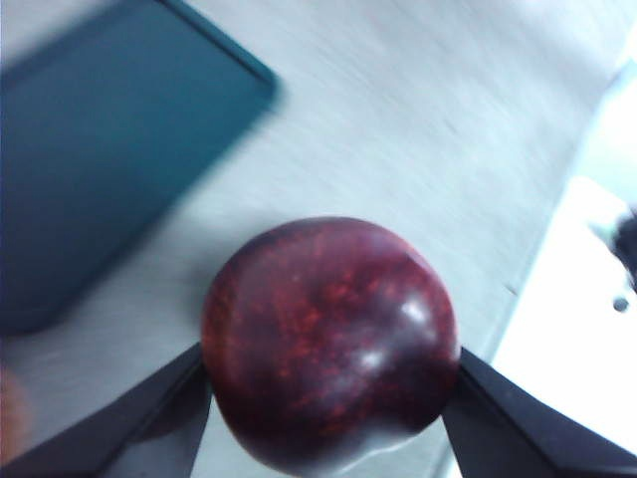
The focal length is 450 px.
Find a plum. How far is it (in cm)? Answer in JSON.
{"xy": [330, 342], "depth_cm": 8.2}
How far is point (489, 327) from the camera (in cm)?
35.9
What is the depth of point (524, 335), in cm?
36.5
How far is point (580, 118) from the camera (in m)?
0.476
